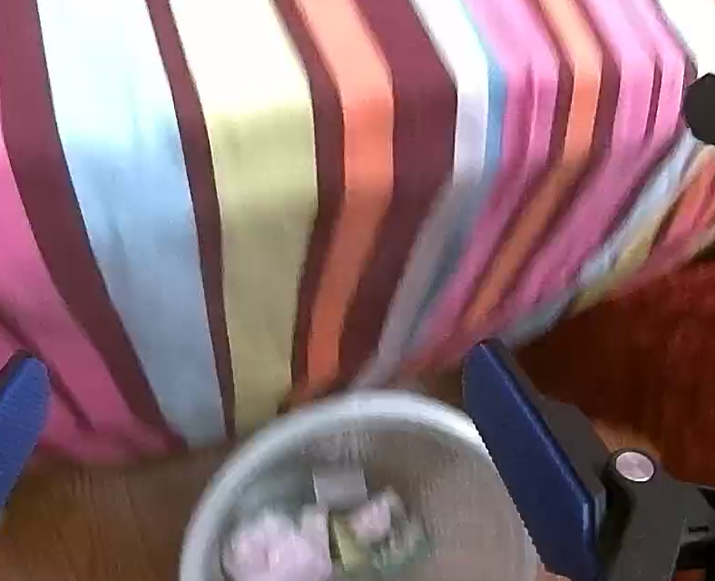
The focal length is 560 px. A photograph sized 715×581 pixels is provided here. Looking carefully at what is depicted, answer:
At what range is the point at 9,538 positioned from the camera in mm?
456

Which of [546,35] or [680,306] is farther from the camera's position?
[680,306]

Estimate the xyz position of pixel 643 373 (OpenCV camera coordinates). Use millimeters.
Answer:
(225, 70, 393)

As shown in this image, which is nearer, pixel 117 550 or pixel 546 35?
pixel 546 35

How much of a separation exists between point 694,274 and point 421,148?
1.131ft

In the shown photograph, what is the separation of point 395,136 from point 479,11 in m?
0.058

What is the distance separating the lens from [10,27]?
12.0cm

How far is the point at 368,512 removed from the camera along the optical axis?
0.479m

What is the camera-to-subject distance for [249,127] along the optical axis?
0.142 meters

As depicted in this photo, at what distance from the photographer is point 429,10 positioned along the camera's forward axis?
0.164m

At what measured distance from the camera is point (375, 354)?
0.306 m

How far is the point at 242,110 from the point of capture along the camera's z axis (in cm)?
14.0

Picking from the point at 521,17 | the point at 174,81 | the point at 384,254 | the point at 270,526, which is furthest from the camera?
the point at 270,526

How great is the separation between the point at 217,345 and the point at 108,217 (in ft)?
0.309

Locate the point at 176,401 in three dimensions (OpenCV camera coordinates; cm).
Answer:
(-8.6, 5.6, 26.0)

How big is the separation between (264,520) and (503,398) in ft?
1.342

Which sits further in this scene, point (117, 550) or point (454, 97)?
point (117, 550)

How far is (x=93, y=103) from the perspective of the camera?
12.5 centimetres

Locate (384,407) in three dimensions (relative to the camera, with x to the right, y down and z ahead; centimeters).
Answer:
(2.0, 8.1, 38.3)

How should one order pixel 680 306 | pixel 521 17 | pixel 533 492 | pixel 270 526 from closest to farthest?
pixel 533 492 → pixel 521 17 → pixel 680 306 → pixel 270 526

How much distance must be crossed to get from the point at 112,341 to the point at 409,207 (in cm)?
11.7

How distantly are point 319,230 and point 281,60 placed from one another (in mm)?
59

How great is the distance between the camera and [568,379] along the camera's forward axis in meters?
0.489
